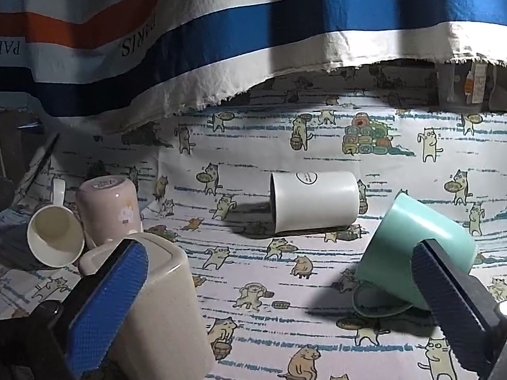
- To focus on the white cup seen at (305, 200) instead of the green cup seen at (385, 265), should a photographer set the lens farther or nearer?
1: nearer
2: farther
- 2
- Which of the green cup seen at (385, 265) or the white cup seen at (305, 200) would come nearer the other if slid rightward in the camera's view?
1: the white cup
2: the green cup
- 1
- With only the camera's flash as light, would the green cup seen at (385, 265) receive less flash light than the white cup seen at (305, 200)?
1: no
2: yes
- 1
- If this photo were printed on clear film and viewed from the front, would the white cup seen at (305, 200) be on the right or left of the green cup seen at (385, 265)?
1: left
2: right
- 1
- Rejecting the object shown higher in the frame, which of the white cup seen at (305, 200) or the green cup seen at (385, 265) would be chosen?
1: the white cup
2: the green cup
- 2
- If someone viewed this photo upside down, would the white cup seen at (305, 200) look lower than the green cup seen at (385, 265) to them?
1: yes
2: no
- 1
